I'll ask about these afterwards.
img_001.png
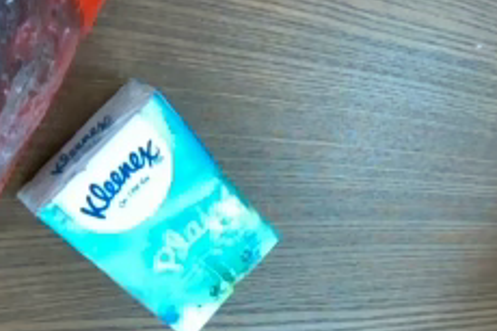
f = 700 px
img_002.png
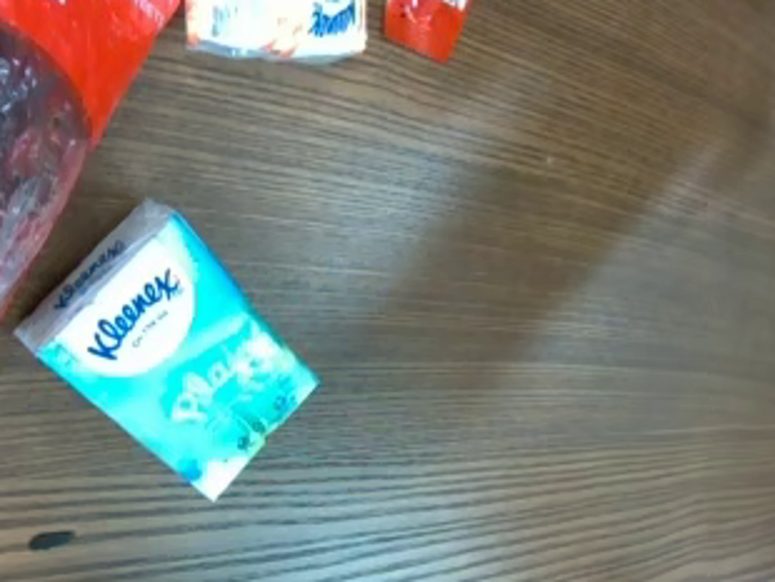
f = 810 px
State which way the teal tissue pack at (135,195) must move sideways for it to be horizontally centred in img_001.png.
Right
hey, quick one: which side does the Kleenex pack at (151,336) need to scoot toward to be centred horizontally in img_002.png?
Right
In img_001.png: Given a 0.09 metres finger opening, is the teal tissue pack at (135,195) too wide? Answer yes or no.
No
